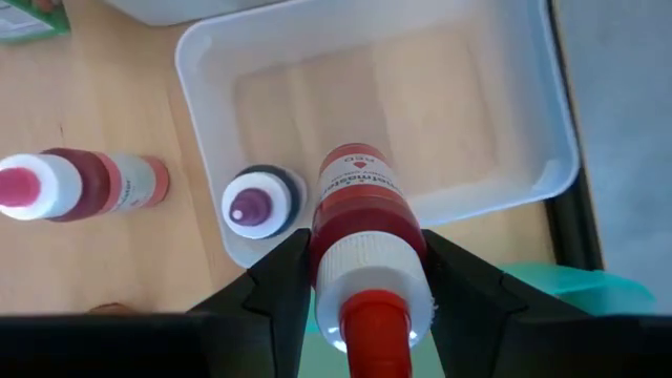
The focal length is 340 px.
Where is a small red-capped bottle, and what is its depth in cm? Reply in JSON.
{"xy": [64, 184], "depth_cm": 14.1}
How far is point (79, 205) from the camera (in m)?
0.151
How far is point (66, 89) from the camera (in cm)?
22.8
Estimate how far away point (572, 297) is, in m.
0.188
